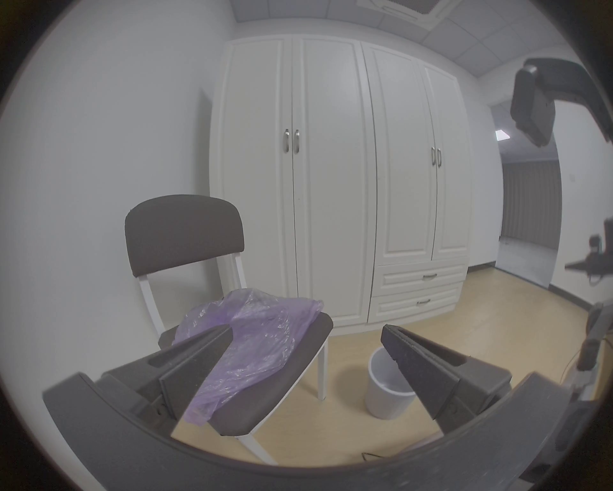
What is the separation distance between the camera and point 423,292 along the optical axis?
88.9cm

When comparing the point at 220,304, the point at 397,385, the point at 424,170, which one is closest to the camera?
the point at 220,304

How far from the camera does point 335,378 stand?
2.065ft

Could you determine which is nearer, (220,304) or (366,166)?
(220,304)

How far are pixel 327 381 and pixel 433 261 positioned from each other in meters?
0.88

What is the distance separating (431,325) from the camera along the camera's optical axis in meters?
0.88

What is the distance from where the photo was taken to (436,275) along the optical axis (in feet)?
2.83

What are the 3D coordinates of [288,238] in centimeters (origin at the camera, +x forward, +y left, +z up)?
(76.0, 8.4, 3.4)

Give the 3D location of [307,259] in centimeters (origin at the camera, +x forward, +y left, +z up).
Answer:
(78.8, -0.6, -6.6)

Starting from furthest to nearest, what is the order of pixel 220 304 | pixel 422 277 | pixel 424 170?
pixel 422 277 → pixel 424 170 → pixel 220 304

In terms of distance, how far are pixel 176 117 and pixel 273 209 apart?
0.75 metres

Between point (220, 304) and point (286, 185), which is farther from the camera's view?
point (286, 185)

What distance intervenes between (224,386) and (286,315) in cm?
21.6

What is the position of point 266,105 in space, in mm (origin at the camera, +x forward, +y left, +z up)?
(618, 186, 658)

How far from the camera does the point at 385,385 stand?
0.54m

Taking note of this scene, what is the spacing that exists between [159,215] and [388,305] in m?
1.12

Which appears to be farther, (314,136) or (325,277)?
(325,277)

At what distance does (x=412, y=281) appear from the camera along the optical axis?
0.86 m

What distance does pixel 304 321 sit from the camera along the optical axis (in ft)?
1.27

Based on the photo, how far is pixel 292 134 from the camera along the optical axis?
658mm

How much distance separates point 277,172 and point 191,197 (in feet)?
1.26

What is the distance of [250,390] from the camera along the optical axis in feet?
0.71

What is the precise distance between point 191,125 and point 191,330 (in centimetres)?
102.3
